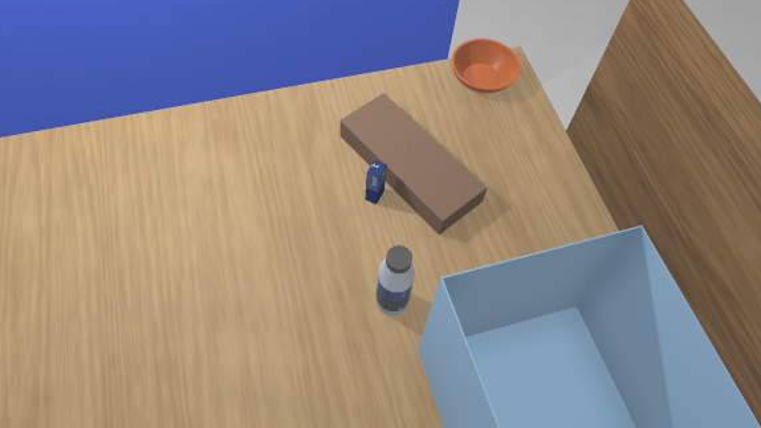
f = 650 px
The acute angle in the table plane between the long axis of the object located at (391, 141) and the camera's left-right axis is 49°.
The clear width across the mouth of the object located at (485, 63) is 10.2 centimetres.
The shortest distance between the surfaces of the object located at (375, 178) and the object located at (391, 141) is 1.3 centimetres.
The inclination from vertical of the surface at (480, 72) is 90°.
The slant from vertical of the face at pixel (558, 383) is 90°.
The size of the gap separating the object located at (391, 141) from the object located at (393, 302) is 9.7 centimetres.
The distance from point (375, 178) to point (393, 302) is 17.1 centimetres.
